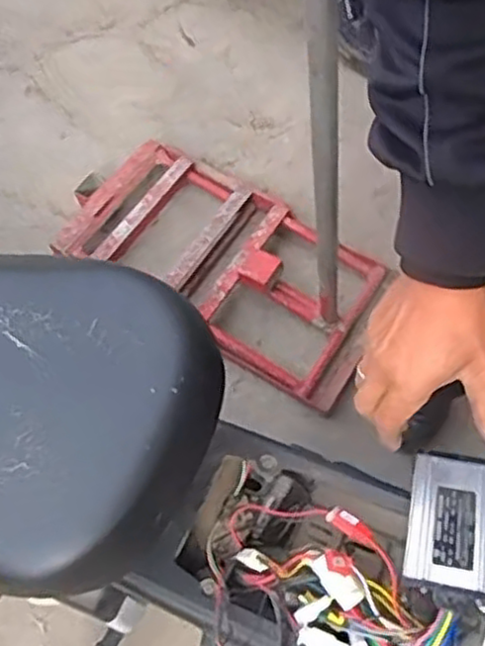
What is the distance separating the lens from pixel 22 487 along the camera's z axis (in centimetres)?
44.1

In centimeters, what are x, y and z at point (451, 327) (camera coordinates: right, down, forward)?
(13.7, 0.3, 45.5)

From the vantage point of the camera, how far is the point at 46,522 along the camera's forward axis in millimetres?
434

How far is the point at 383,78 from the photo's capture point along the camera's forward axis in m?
0.41

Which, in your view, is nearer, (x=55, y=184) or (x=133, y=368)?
(x=133, y=368)

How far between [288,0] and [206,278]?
75.9 cm

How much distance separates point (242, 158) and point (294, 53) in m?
0.31

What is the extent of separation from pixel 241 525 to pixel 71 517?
0.20 m

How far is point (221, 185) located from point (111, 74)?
403mm

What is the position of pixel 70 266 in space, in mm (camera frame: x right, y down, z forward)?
(-124, -42, 518)

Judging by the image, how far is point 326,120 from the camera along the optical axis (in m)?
0.77

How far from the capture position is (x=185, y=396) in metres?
0.46

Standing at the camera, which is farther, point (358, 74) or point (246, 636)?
point (358, 74)

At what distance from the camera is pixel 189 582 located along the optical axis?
57.5cm

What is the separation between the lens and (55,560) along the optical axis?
42.8cm

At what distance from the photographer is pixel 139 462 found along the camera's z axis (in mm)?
442

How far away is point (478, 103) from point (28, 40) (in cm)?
145.7

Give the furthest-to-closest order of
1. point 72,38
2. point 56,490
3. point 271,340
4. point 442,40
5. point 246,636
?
point 72,38 → point 271,340 → point 246,636 → point 56,490 → point 442,40

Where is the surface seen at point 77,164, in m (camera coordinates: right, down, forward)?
(-0.333, -0.323, 1.433)

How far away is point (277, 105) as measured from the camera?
58.00 inches

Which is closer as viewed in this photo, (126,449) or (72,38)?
(126,449)

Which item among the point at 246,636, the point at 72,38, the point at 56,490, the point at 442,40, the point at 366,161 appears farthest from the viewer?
the point at 72,38

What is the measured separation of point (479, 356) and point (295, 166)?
3.303 feet
